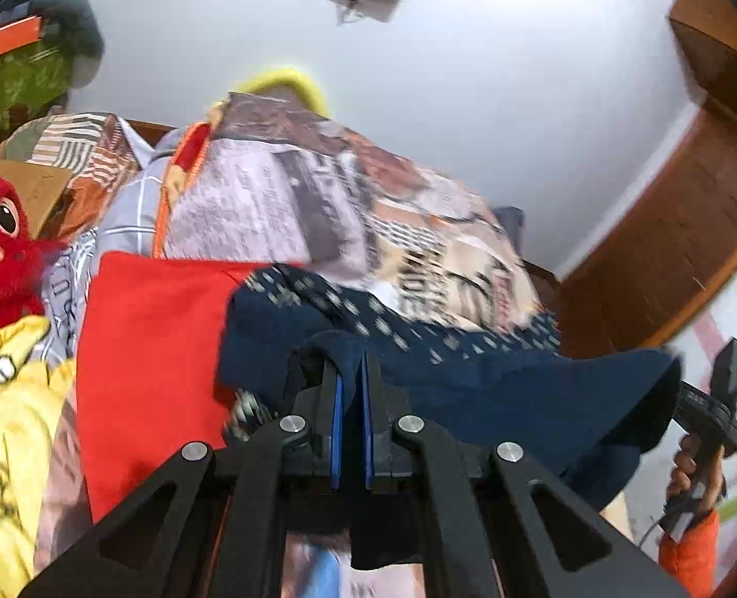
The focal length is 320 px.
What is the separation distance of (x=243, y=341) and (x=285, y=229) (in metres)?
0.184

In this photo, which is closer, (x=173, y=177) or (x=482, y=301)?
(x=173, y=177)

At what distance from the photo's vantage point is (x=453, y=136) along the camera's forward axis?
1.217 m

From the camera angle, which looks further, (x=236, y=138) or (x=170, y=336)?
(x=236, y=138)

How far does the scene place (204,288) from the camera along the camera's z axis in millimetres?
275

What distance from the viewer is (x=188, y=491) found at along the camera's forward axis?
0.167ft

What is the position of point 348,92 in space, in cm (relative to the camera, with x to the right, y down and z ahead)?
(-6.9, -78.0, 102.1)

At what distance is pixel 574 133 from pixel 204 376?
1.781 metres

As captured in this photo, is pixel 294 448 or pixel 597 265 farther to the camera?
pixel 597 265

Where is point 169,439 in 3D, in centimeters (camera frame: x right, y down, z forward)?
(-14.5, 10.7, 18.5)

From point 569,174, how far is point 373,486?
1.889m

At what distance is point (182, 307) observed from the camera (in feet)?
0.830

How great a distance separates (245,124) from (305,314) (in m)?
0.282

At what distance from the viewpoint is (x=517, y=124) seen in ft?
3.857

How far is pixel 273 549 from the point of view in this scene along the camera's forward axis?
0.139ft

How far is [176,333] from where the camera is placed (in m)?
0.236

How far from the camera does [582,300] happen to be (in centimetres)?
180.3

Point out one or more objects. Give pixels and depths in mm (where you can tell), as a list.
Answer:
- red cloth [156, 352]: 216 mm
- large navy garment [482, 378]
- yellow garment [0, 445]
